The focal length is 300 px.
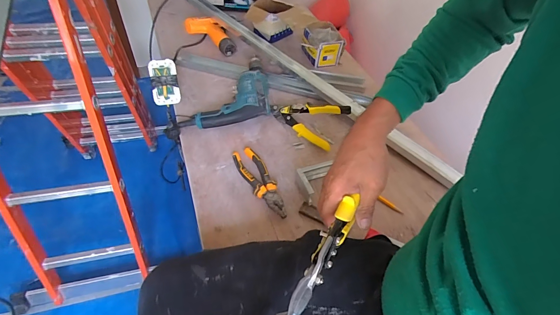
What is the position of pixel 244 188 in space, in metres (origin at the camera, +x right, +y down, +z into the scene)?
(-0.075, 0.064, 0.633)

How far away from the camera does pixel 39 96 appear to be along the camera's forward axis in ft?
3.652

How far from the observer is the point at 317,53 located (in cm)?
89.3

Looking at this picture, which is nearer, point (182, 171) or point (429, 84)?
point (429, 84)

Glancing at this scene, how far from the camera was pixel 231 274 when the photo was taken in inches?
16.13

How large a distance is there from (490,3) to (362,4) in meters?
1.407

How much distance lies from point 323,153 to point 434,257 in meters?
0.462

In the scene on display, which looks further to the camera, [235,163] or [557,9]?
[235,163]

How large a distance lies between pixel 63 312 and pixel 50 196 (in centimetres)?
44.5

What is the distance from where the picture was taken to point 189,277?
0.412 meters

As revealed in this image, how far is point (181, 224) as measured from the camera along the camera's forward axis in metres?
1.329

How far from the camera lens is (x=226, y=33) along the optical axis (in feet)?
3.176

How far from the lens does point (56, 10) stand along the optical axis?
0.657m

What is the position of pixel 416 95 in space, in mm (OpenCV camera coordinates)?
(184, -83, 406)

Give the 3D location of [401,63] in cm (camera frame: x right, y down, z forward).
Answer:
(16.4, -12.7, 40.7)

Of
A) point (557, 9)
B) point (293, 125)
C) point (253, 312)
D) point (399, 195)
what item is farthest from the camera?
point (293, 125)

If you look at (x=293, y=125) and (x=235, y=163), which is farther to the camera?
(x=293, y=125)

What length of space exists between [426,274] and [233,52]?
0.863 m

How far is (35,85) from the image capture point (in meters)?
1.092

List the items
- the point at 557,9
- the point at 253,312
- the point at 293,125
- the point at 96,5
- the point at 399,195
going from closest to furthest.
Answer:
the point at 557,9
the point at 253,312
the point at 399,195
the point at 293,125
the point at 96,5

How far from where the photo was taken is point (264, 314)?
0.378m

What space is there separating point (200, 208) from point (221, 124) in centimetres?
22.2

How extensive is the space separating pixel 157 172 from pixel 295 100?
0.971m
